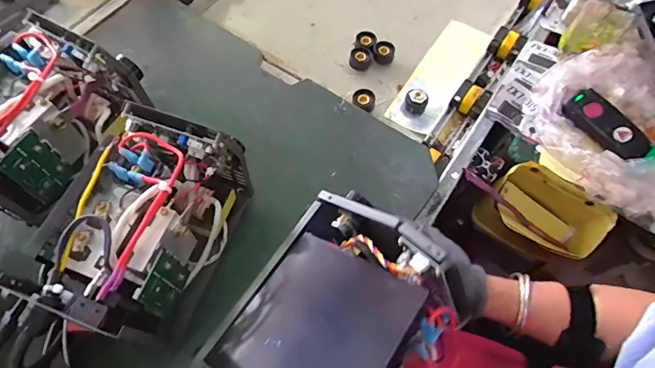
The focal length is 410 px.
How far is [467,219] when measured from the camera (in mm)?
755

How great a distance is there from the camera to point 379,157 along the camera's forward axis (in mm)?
566

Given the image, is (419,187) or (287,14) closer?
(419,187)

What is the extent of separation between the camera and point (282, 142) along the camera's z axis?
22.33 inches

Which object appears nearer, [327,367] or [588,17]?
[327,367]

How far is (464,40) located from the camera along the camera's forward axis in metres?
0.766

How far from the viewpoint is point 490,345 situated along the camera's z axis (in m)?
0.572

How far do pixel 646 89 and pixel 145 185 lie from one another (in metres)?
0.662

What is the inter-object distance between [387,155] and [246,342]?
0.317 meters

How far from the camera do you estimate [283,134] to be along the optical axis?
573mm

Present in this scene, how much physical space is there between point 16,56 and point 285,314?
40.2 cm

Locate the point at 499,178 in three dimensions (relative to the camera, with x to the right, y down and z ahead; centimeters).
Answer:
(25.1, -0.8, 61.4)

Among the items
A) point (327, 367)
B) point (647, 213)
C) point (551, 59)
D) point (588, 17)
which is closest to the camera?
point (327, 367)

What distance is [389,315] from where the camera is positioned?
12.74 inches

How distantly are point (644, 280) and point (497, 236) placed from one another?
40.8 cm

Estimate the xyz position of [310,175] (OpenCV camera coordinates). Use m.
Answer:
(-0.024, -0.012, 0.553)

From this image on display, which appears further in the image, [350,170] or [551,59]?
[551,59]

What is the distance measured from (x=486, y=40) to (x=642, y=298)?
0.503 meters

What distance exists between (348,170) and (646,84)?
1.416ft

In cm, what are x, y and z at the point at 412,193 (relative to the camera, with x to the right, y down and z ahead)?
(11.2, 1.3, 55.1)

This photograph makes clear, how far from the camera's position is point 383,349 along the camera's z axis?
12.36 inches

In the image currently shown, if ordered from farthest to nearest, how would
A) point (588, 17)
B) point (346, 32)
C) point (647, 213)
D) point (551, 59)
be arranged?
point (346, 32) > point (551, 59) > point (588, 17) > point (647, 213)

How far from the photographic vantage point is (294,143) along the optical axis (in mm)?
568
